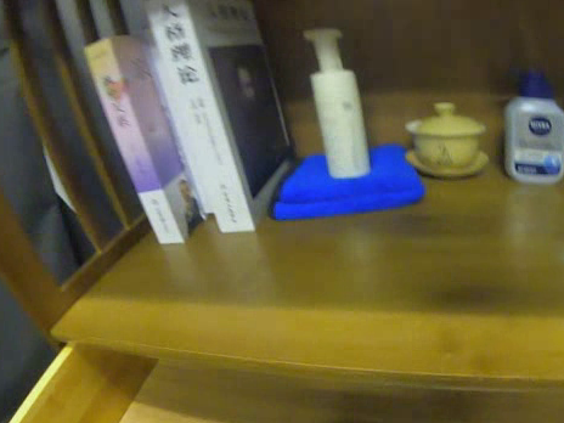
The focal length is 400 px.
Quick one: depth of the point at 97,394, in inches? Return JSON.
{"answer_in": 10.9}

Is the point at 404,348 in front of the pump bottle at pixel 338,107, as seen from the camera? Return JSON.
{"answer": true}

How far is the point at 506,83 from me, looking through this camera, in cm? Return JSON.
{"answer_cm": 38.3}

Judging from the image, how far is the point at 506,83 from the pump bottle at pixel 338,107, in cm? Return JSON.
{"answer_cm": 20.5}

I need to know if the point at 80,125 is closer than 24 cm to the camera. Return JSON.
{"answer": false}

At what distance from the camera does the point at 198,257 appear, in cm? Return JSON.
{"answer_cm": 32.7}

